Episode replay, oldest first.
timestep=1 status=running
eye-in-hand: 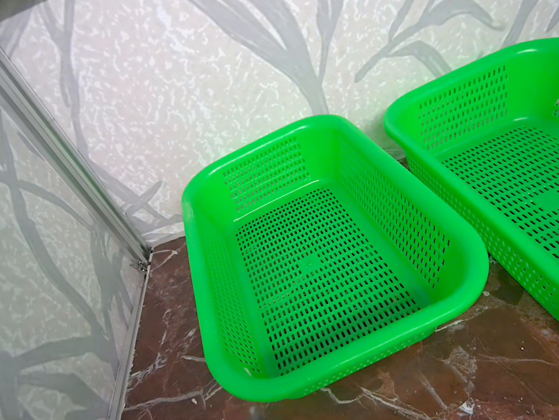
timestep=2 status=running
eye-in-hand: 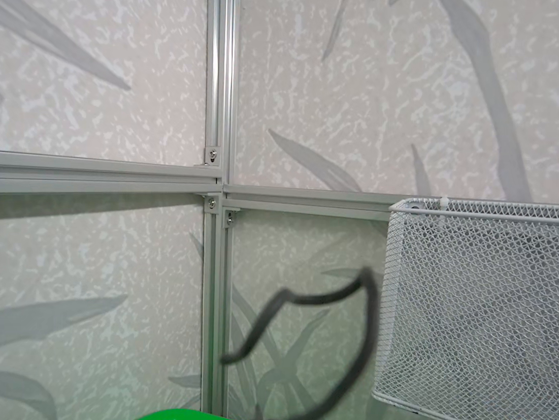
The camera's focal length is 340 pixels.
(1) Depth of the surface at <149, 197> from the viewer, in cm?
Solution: I'd estimate 41.9 cm.
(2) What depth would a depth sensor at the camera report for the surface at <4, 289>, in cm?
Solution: Looks like 28.3 cm.
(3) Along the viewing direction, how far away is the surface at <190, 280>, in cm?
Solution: Depth: 49.7 cm.
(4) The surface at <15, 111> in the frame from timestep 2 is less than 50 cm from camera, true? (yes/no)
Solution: Yes.
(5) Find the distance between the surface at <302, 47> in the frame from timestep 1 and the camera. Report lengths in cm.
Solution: It's about 50.2 cm away.
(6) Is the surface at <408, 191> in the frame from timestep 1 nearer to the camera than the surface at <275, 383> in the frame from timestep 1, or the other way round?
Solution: The surface at <275, 383> in the frame from timestep 1 sits closer.
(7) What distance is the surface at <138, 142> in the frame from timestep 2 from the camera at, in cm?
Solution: It's about 40.3 cm away.
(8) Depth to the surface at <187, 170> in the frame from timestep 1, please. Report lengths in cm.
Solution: Its depth is about 57.8 cm.
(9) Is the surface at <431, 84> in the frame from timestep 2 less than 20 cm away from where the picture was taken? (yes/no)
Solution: No.
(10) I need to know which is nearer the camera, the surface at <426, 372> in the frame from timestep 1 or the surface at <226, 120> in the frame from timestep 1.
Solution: The surface at <426, 372> in the frame from timestep 1, by the look of it.
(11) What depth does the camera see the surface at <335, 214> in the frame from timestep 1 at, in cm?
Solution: I'd say 52.3 cm.
